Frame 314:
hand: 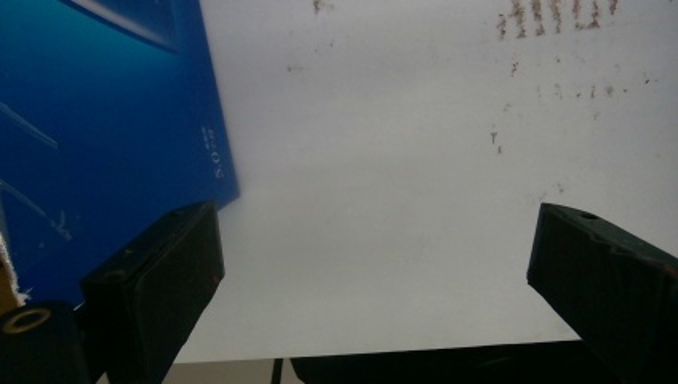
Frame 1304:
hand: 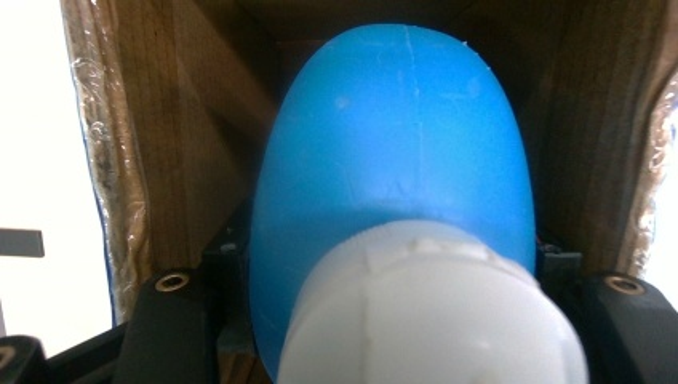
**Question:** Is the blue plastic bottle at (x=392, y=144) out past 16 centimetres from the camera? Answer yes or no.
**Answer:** No.

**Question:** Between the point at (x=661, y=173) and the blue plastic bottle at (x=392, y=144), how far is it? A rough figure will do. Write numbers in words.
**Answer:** Five centimetres.

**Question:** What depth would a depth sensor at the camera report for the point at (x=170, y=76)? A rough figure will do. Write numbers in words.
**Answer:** Eight centimetres.

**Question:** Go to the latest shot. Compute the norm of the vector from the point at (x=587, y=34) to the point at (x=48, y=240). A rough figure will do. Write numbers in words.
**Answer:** Thirty-three centimetres.

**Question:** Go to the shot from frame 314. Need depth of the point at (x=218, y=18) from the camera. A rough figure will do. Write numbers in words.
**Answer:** Twenty-three centimetres.

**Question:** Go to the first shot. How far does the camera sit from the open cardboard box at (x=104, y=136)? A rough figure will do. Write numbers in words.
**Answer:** Thirteen centimetres.

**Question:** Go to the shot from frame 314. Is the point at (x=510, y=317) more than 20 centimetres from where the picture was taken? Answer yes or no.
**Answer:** Yes.

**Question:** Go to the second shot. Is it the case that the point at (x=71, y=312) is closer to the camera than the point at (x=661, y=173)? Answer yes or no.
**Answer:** No.

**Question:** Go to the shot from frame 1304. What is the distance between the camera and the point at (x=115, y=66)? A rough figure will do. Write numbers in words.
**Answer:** Six centimetres.

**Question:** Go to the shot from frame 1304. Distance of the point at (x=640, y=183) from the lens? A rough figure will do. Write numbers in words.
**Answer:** Six centimetres.

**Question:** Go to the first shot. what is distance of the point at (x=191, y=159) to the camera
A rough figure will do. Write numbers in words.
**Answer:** Nineteen centimetres.

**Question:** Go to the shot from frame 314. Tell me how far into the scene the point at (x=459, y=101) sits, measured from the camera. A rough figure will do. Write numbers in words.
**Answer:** Twenty-three centimetres.

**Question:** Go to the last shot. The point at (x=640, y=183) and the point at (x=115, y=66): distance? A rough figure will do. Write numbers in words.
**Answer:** Ten centimetres.

